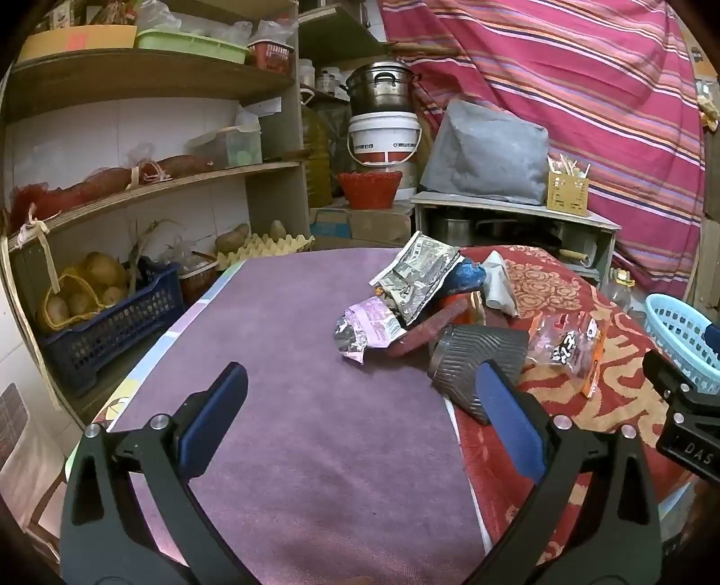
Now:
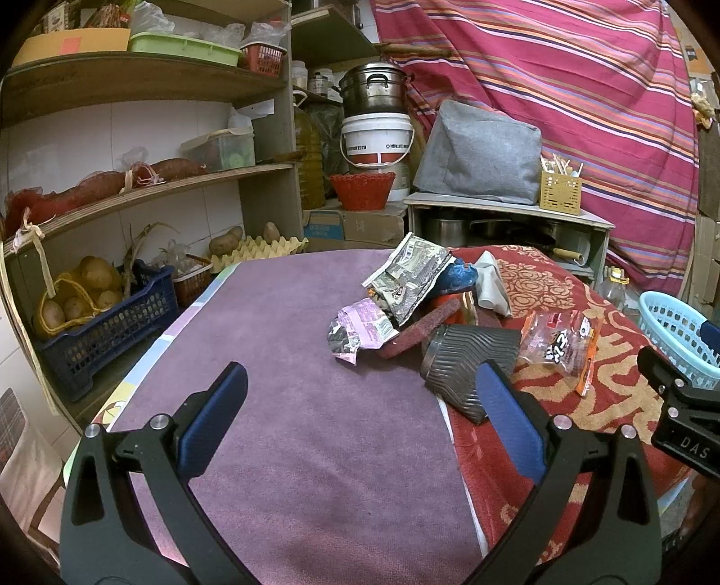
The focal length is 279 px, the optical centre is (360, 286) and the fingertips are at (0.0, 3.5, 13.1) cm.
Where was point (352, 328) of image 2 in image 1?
[359, 327]
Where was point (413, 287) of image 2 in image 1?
[421, 286]
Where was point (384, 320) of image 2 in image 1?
[392, 319]
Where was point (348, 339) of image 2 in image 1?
[355, 337]
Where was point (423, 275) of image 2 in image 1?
[431, 274]
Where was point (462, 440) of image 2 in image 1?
[469, 441]
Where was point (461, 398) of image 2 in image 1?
[468, 398]
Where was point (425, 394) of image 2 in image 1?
[432, 394]
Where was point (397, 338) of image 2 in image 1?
[404, 337]
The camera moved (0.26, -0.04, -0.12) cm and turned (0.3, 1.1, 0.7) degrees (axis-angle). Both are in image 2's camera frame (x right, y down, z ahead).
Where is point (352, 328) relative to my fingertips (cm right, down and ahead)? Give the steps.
Match in image 1: (359, 327)
Lens distortion: small
With the camera's turn undone = (359, 327) rotated by (-0.3, -1.1, -0.7) degrees = (354, 329)
Shift in x = 354 - 352 = 2 px, too small to triangulate
Depth: about 26.9 cm
Right of the camera = (x - centre x) * depth / focal length = (352 - 360) * 26.9 / 279 = -0.8 cm
Down from the camera = (y - centre y) * depth / focal length = (328 - 286) * 26.9 / 279 = 4.0 cm
From the fingertips = (right, down, depth) - fingertips = (-0.8, 4.0, 26.9) - (0.0, 3.5, 13.1) = (-0.8, 0.5, 13.8) cm
Would closing now pinch that exact spot? no
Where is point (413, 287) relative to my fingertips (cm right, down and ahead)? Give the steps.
Match in image 1: (421, 286)
Lens distortion: small
With the camera's turn undone = (421, 286) rotated by (-0.3, -1.1, -0.7) degrees = (415, 287)
Shift in x = 415 - 413 = 2 px, too small to triangulate
Depth: about 28.0 cm
Right of the camera = (x - centre x) * depth / focal length = (413 - 360) * 28.0 / 279 = 5.3 cm
Down from the camera = (y - centre y) * depth / focal length = (287 - 286) * 28.0 / 279 = 0.1 cm
From the fingertips = (right, down, depth) - fingertips = (5.3, 0.1, 28.0) - (0.0, 3.5, 13.1) = (5.3, -3.4, 14.9) cm
Would closing now pinch that exact spot? no
